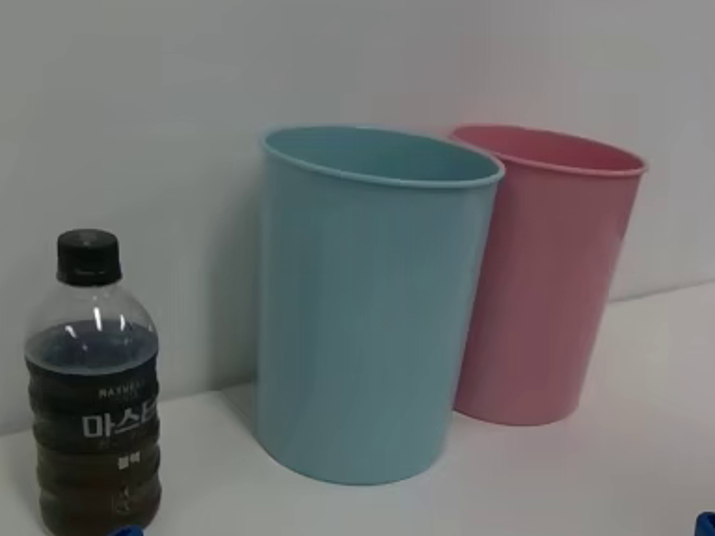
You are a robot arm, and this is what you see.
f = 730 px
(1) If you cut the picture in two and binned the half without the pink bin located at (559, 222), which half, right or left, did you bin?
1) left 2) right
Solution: 1
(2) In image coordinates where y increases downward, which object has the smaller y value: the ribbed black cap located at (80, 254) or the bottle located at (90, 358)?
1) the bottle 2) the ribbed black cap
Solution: 2
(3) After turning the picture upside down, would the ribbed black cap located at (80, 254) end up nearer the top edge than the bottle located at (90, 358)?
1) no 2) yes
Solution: 1
